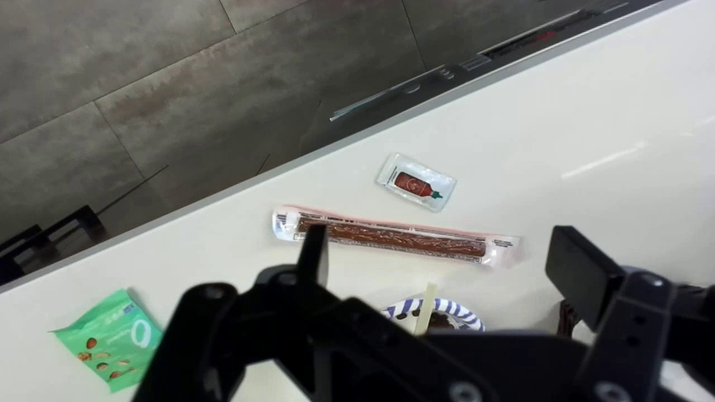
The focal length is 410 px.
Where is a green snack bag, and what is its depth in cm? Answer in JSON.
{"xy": [114, 341], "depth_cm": 42.8}
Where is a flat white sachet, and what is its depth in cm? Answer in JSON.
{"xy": [418, 181], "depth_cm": 40.5}
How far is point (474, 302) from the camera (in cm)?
45.9
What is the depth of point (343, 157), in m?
0.398
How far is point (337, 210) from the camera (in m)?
0.414
